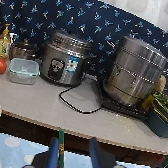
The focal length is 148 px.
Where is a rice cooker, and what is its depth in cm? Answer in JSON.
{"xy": [65, 58], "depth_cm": 67.9}
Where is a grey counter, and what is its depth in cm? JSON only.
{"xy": [49, 100], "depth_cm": 62.3}
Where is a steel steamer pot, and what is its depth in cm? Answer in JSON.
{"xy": [134, 71], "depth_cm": 62.1}
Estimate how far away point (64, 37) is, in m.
0.655
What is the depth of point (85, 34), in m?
0.884
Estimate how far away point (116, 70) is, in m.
0.672
